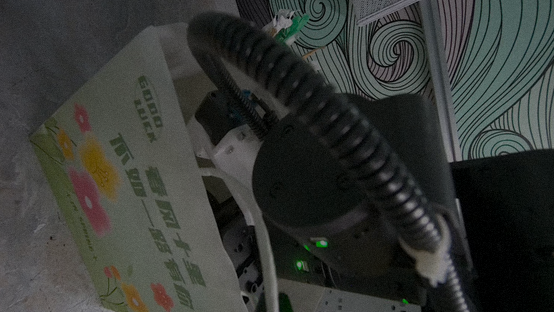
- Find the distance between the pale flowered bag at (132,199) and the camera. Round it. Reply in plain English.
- The camera's distance to the pale flowered bag at (132,199) comes out to 8 inches.
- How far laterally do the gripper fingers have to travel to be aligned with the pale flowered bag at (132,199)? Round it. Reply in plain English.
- Seen from the wrist camera, the pale flowered bag at (132,199) is offset from the fingertips by 4 inches left.
